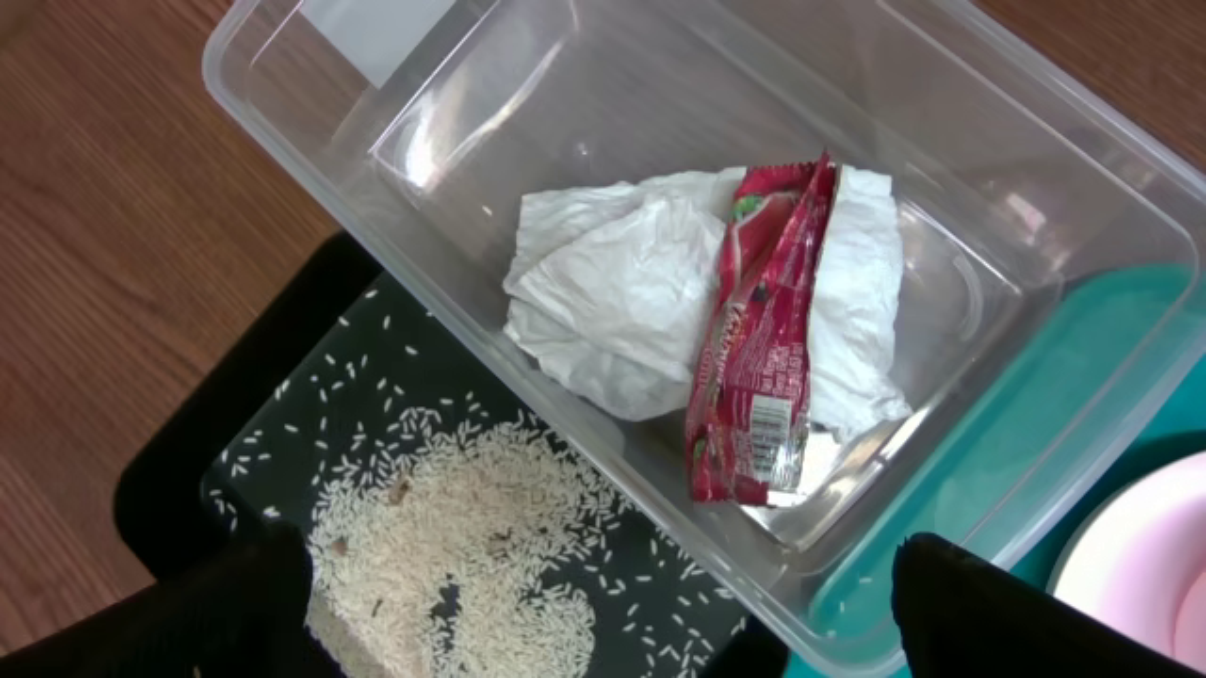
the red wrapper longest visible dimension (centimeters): 13
